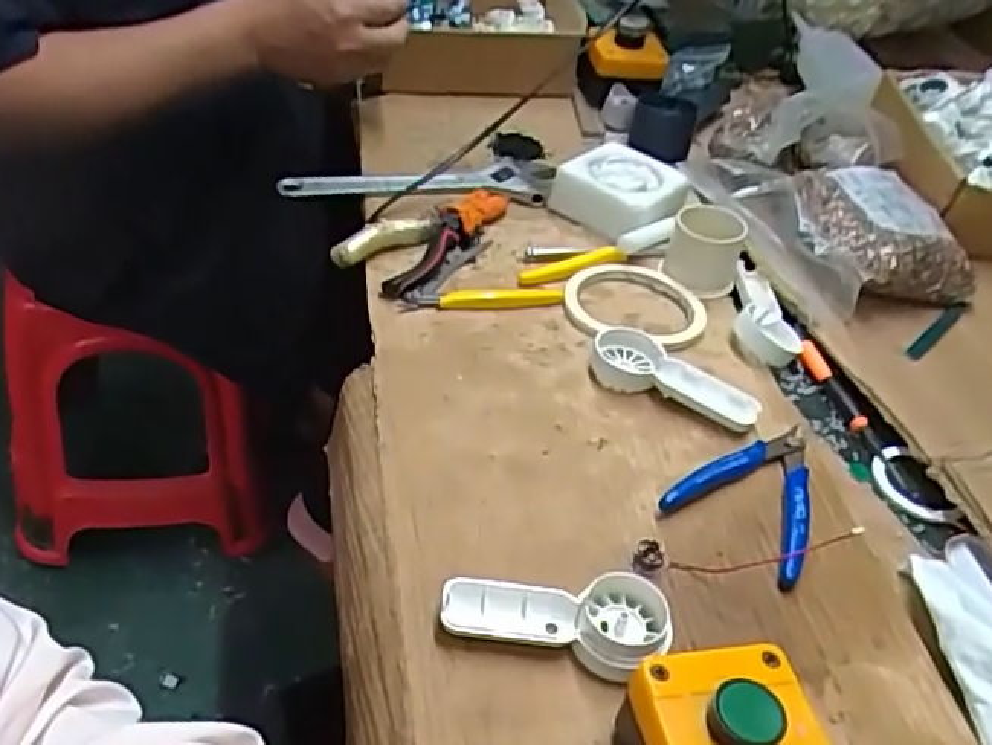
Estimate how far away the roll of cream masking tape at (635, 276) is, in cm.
63.8
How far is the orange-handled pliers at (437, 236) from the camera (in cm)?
67.4
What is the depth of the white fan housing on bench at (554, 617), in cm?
43.1
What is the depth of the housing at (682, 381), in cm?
56.9
